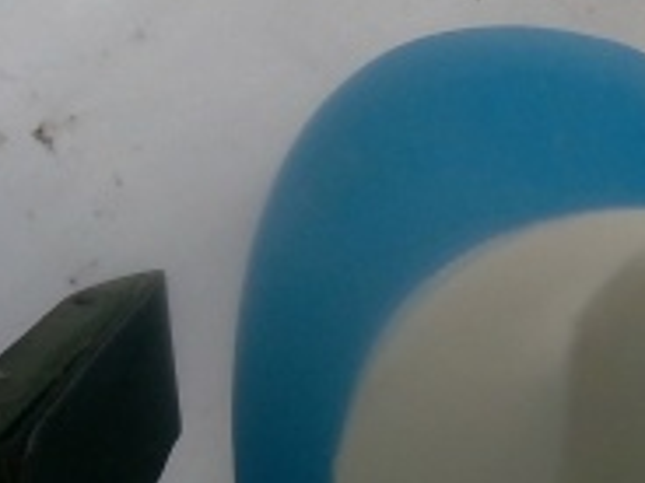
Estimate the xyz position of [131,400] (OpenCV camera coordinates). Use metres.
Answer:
(-0.023, 0.020, 0.096)

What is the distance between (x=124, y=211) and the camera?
22.8 cm

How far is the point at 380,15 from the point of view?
0.224 meters

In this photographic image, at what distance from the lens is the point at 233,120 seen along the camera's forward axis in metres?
0.226

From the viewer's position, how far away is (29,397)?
7.5 cm

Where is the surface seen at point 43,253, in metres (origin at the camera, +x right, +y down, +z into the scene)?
(-0.080, 0.004, 0.229)

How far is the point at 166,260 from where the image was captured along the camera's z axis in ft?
0.745

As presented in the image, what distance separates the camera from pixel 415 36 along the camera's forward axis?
8.78 inches

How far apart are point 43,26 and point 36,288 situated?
76 mm

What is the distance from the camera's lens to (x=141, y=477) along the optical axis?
0.329 feet

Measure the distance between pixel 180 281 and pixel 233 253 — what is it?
0.017m

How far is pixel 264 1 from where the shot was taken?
22.5 cm

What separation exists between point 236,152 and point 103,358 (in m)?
0.144

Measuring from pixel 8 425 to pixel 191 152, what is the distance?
162 mm

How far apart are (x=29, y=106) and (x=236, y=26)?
0.064 meters

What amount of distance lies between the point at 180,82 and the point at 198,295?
0.062m

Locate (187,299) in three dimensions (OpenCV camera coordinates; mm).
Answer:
(-39, 17, 227)

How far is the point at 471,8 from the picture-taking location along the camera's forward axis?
222 millimetres
